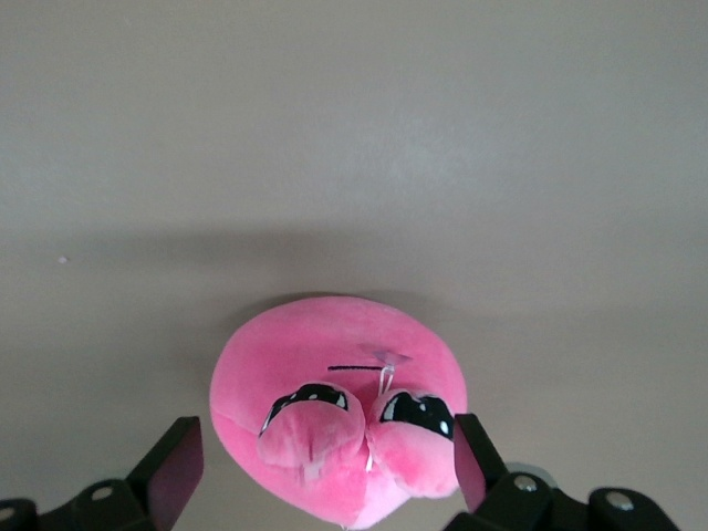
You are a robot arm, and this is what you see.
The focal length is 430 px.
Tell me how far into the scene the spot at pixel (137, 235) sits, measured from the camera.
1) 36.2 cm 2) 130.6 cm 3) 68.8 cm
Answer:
1) 36.2 cm
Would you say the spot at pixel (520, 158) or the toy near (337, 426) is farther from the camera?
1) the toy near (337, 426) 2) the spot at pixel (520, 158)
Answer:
2) the spot at pixel (520, 158)
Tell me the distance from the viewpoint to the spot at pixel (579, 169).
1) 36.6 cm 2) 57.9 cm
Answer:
1) 36.6 cm
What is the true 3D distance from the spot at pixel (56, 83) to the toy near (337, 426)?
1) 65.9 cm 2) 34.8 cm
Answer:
2) 34.8 cm
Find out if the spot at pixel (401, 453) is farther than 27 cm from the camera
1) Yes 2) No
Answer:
2) No
